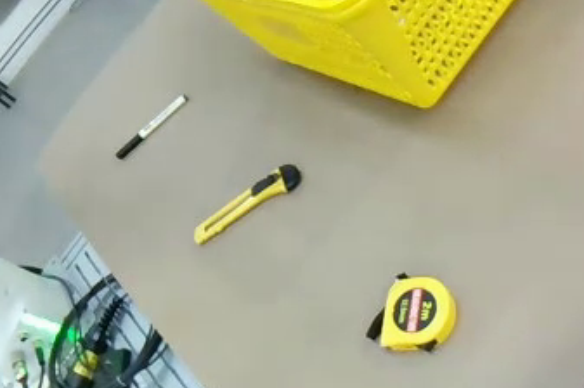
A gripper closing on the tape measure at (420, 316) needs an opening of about 2.4 inches.
